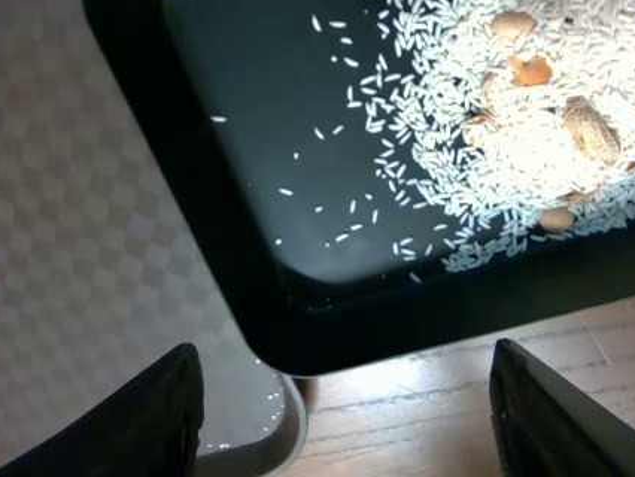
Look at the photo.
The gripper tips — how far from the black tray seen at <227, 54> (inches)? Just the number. 6
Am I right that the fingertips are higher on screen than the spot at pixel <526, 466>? yes
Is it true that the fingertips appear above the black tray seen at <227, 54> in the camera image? no
